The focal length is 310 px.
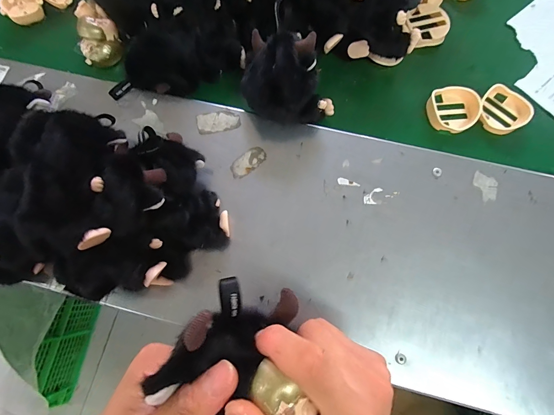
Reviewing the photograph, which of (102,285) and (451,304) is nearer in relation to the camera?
(102,285)

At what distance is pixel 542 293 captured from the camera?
0.300 m

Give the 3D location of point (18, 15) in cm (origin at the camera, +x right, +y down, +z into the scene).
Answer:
(-34.7, -25.8, 42.0)

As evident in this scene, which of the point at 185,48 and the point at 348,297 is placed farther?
the point at 185,48

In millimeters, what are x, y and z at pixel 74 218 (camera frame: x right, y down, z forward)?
(-161, 9, 249)

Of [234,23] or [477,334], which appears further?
[234,23]

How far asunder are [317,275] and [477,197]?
7.37 inches

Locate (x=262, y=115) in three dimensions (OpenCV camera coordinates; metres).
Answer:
(-0.016, -0.099, 0.334)

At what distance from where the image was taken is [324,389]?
156 mm

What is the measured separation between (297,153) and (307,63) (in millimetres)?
92

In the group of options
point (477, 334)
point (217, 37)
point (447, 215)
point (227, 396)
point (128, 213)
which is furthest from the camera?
point (217, 37)

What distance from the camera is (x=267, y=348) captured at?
17.1cm

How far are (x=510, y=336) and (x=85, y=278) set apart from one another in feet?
1.250

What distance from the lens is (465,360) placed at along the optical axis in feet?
0.937

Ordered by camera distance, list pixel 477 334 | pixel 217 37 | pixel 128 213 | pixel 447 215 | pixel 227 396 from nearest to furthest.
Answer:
pixel 227 396
pixel 128 213
pixel 477 334
pixel 447 215
pixel 217 37

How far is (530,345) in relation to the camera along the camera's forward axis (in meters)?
0.289

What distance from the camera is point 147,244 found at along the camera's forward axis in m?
0.277

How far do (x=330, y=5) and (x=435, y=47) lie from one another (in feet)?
0.529

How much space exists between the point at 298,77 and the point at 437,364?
299 millimetres

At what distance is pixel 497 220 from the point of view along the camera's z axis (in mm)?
319

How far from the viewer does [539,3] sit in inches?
16.39

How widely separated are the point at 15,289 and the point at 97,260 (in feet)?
1.737

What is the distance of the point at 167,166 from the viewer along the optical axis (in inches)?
11.35
